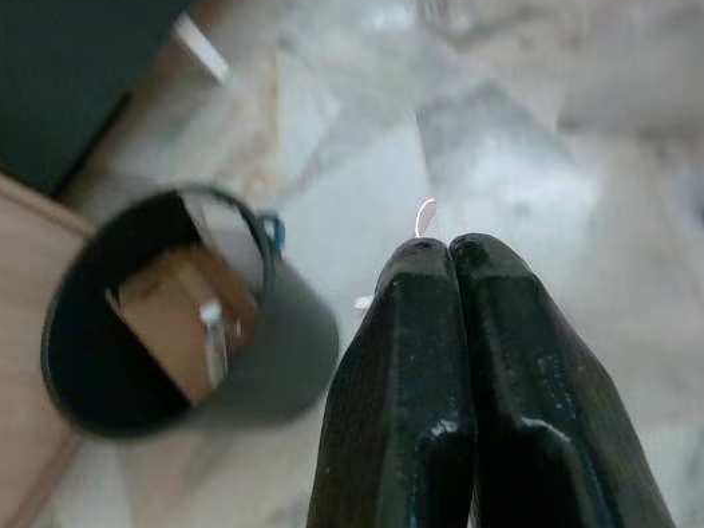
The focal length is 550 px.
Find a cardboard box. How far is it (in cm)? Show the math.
Position in the image: (158, 303)
Edges: (150, 351), (238, 279)
Span in the image = √((238 − 150)² + (351 − 279)²) = 114 px
True span ≈ 14.3 cm
Distance = focal length × true span / span in the image = 550 × 14.3 / 114 = 69.0 cm
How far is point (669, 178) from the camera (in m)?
0.792
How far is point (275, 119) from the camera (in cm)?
103.5
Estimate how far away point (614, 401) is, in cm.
6.1
